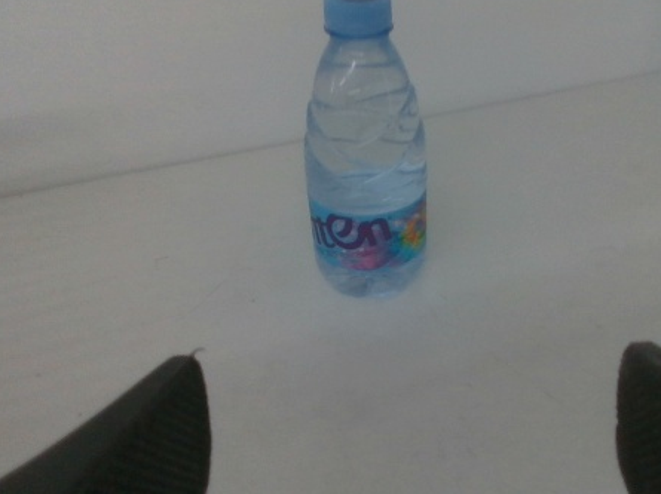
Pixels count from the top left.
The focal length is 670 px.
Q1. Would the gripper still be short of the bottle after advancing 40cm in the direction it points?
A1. no

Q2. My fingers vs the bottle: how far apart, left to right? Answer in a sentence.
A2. The side offset from the fingertips to the bottle works out to 1.6cm left.

